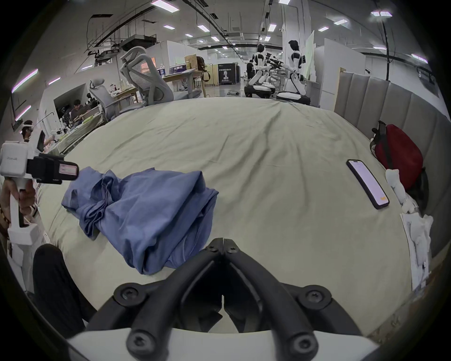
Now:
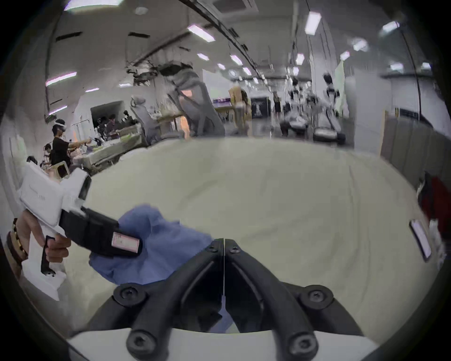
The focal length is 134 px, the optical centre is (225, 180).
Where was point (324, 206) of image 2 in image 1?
[219, 140]
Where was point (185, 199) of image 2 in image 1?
[116, 151]
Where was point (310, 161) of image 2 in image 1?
[236, 111]
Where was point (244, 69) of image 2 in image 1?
[212, 38]
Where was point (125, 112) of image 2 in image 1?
[88, 95]
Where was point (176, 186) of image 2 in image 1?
[114, 145]
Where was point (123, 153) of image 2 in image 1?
[86, 134]
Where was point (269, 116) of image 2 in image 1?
[237, 82]
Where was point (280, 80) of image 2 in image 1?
[252, 47]
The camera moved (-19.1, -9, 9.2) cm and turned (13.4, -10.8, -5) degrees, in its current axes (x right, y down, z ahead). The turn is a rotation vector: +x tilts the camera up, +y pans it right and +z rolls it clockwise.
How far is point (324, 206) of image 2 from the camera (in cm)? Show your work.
Same point in image 1: (219, 140)
Lens distortion: too large to triangulate
Depth ≈ 27.3 cm
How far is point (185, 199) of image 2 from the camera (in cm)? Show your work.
Same point in image 1: (116, 151)
Lens distortion: too large to triangulate
Depth ≈ 34.9 cm
